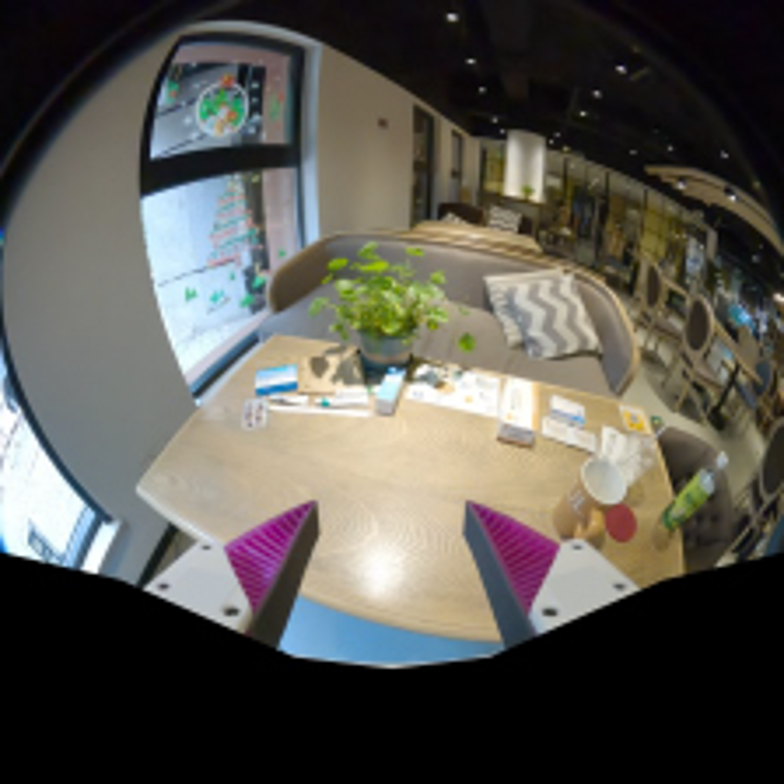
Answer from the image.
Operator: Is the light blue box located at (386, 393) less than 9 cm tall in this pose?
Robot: yes
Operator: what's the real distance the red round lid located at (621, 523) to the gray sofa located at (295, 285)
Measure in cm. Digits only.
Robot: 165.6
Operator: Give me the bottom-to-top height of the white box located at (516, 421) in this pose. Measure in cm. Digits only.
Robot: 5.2
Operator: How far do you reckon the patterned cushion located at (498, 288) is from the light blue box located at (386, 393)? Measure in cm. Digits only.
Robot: 104.9
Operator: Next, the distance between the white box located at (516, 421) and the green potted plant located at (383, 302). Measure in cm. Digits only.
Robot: 36.9
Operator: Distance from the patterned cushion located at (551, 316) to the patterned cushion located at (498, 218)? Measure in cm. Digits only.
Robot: 285.8
